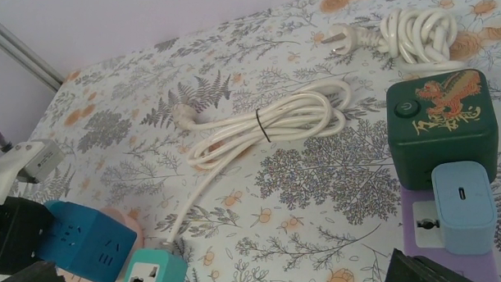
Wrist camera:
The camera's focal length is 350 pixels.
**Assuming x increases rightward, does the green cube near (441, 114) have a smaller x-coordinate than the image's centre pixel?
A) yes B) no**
B

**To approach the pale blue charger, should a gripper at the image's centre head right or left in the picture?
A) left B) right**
B

